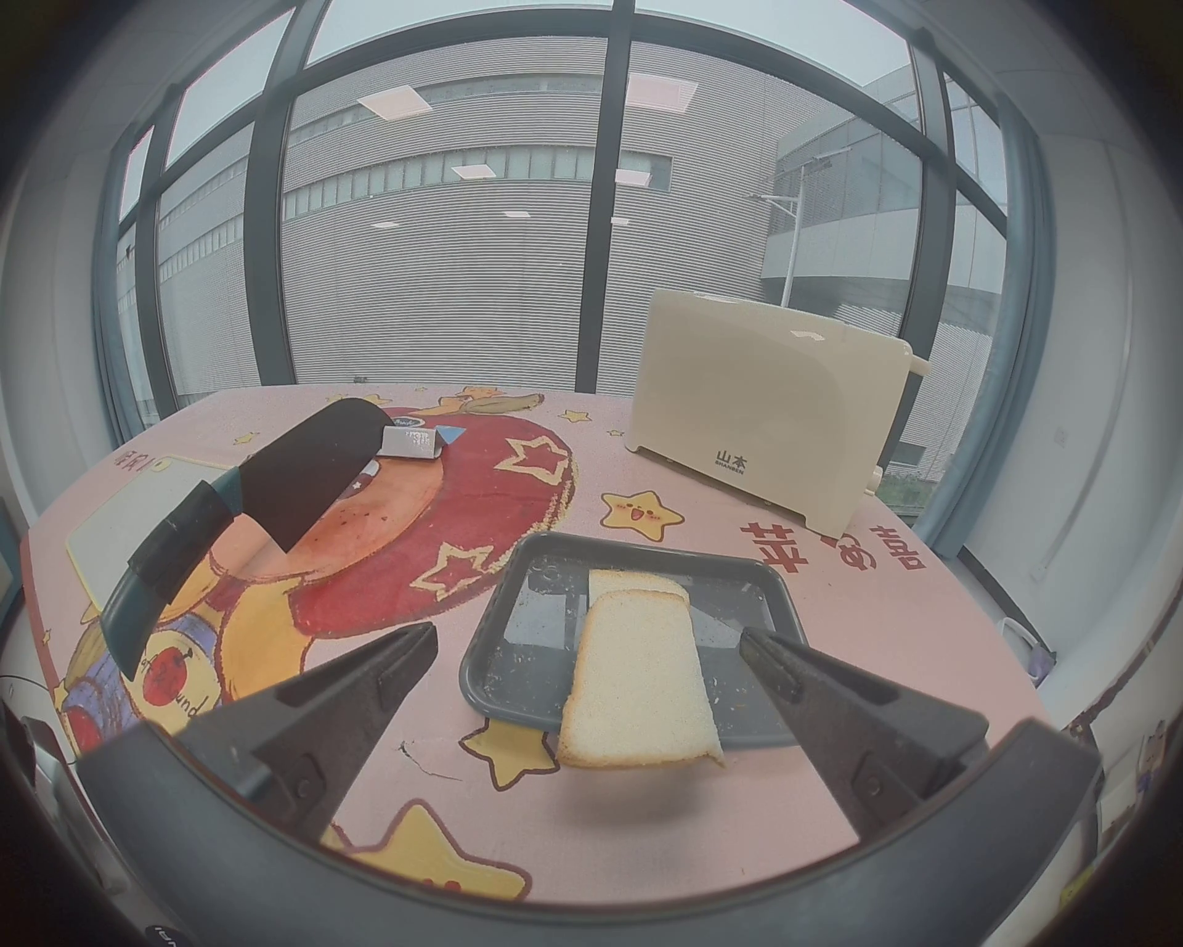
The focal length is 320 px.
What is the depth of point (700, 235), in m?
0.928
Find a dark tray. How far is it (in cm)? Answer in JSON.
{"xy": [519, 659], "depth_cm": 13.1}
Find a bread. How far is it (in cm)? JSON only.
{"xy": [601, 580], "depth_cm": 16.7}
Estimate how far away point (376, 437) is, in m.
0.263
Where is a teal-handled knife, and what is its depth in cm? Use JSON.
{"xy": [330, 439], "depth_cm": 20.5}
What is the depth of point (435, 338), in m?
1.170
